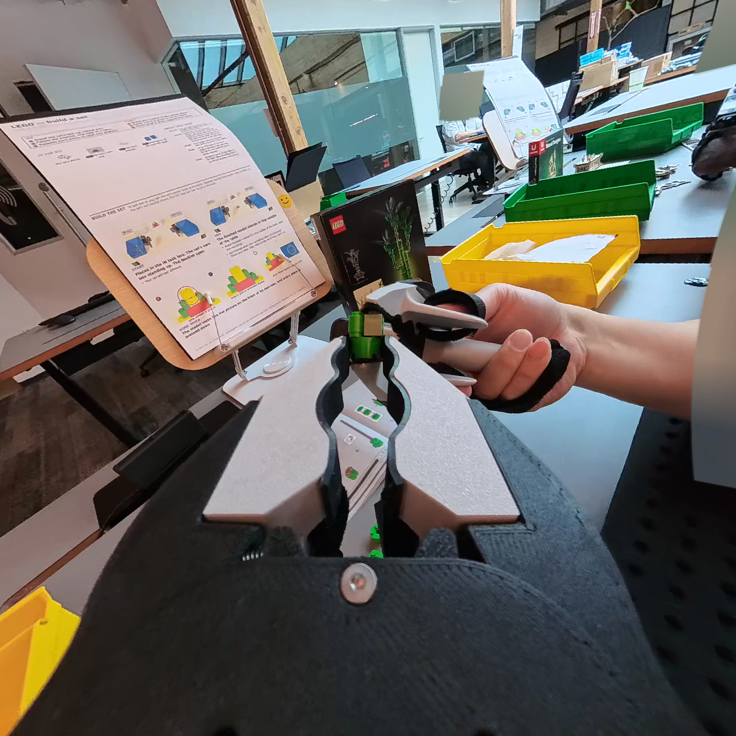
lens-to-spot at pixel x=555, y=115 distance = 126 cm.
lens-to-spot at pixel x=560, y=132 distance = 109 cm.
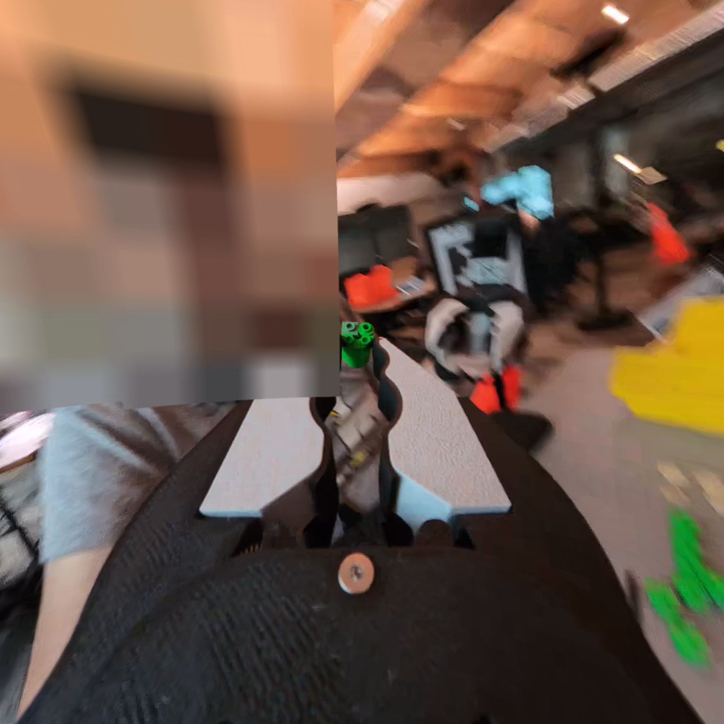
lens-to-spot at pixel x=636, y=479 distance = 33 cm.
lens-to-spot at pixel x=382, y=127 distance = 392 cm.
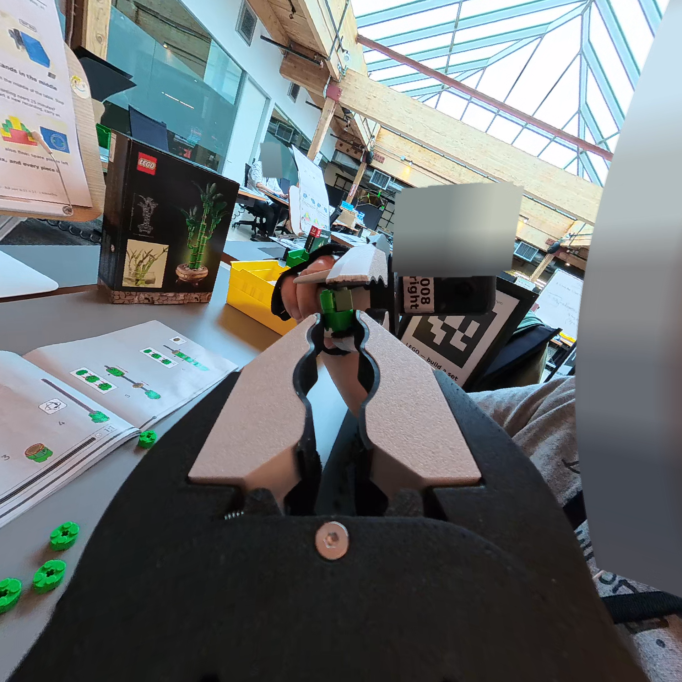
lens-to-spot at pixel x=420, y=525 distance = 5 cm.
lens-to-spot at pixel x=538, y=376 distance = 112 cm.
